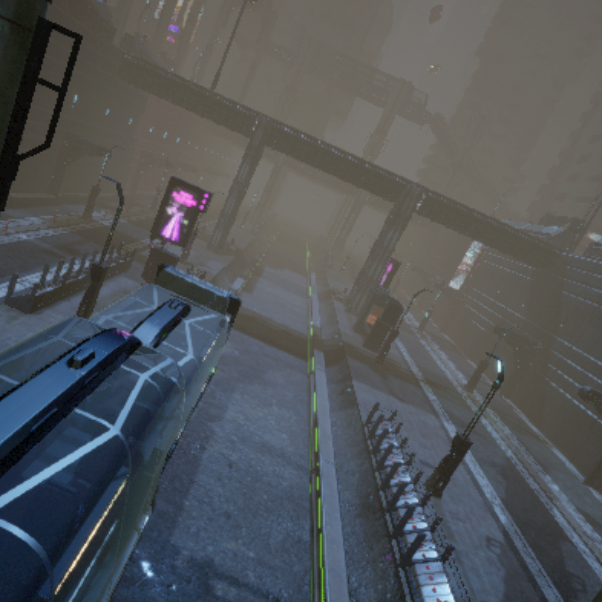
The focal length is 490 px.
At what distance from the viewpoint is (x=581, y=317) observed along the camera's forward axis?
36.5 metres

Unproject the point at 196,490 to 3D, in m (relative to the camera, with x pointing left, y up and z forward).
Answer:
(3.17, -5.69, 14.29)

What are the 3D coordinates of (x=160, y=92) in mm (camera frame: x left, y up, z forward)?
(11789, 17137, 39843)

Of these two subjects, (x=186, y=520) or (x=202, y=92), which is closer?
(x=186, y=520)

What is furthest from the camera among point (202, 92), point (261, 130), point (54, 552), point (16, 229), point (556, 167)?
point (556, 167)

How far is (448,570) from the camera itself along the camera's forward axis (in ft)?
47.9

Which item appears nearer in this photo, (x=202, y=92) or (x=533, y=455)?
(x=533, y=455)

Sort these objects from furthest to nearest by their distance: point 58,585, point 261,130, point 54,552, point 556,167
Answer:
point 556,167
point 261,130
point 54,552
point 58,585

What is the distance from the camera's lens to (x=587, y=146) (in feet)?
254

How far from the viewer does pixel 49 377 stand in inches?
205

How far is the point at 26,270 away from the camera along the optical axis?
68.5 ft

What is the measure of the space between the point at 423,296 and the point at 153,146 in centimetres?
3996

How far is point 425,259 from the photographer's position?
79.0m

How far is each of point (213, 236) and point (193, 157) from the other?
38249mm

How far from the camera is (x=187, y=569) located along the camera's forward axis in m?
11.5

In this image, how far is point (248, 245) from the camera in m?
56.8

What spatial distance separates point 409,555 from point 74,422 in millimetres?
9740

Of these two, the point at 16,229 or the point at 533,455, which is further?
the point at 533,455

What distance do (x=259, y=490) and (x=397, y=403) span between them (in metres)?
12.8

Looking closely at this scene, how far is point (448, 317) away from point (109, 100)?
135ft

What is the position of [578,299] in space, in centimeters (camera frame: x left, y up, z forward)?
(-1969, 6, 3741)

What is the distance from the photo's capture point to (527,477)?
82.5 ft

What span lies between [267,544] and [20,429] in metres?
11.0
